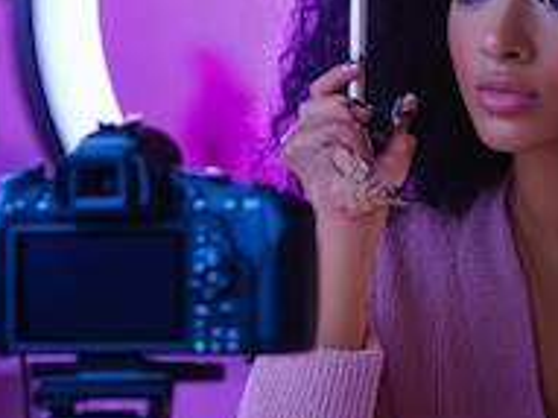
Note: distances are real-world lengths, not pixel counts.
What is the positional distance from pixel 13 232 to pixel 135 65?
29.1 inches

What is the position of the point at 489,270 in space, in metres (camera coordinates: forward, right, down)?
(2.12, 0.16, 0.05)

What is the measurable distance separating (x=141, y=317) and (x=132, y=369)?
3 centimetres

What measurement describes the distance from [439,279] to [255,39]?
0.34 meters

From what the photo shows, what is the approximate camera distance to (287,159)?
1.97 m

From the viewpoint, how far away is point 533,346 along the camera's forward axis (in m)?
2.10

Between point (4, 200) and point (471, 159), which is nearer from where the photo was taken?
point (4, 200)

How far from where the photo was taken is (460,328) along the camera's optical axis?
2106mm

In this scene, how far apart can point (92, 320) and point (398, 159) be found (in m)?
0.48

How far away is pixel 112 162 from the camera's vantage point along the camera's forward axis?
5.21 ft

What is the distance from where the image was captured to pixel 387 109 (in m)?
2.08

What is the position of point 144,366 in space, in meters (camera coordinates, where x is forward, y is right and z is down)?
(1.60, -0.08, 0.09)

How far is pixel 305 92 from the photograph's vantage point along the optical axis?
2.21 metres

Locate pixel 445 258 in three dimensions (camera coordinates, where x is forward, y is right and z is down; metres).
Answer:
(2.14, 0.13, 0.04)

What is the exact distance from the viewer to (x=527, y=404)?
2.07m

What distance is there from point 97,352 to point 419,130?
24.8 inches

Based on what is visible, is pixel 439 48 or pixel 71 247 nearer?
pixel 71 247

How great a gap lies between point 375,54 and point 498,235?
17 centimetres

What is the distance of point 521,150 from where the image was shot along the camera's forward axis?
207 centimetres

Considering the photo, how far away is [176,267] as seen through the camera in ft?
5.19

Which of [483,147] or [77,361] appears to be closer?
[77,361]
